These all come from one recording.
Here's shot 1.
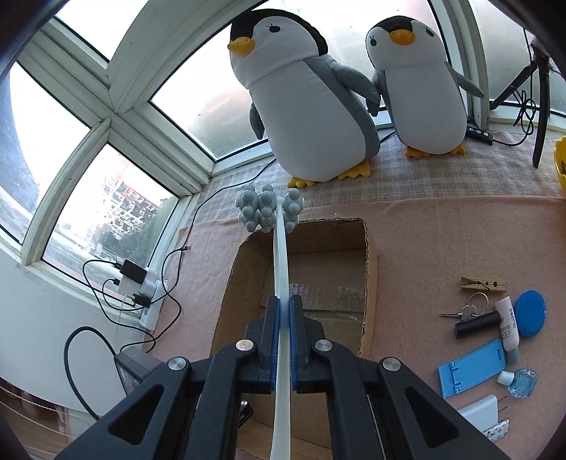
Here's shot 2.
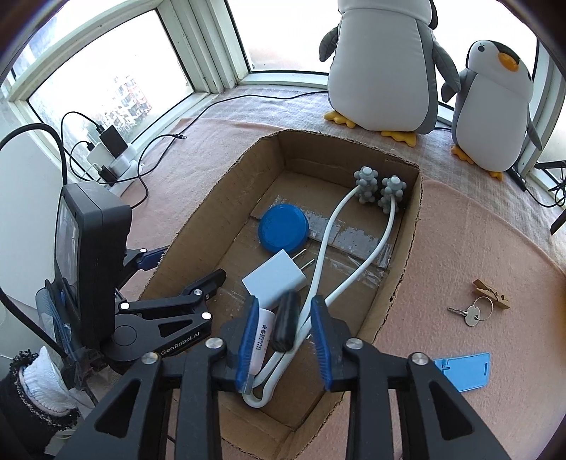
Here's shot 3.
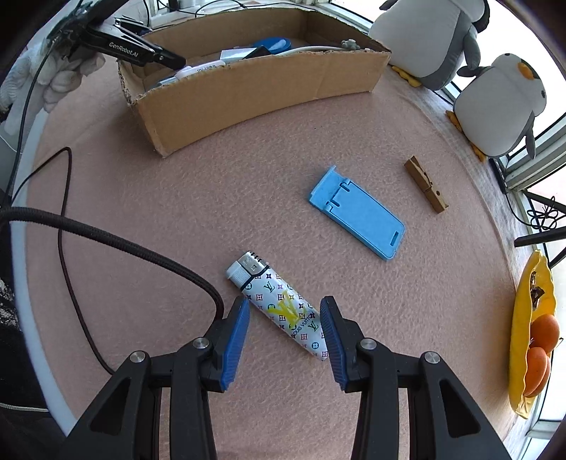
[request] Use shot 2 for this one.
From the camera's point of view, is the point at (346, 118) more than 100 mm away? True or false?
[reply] true
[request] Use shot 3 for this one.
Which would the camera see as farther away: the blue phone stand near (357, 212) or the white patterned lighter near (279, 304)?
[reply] blue phone stand
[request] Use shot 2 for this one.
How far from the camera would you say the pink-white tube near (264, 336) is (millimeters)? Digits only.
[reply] 159
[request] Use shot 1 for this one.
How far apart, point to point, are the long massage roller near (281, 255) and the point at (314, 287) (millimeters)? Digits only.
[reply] 144
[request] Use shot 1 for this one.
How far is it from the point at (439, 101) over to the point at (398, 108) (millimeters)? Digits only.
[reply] 60
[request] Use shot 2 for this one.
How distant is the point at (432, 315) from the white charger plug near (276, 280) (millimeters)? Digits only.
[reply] 150
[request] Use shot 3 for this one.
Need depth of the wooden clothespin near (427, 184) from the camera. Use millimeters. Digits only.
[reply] 166
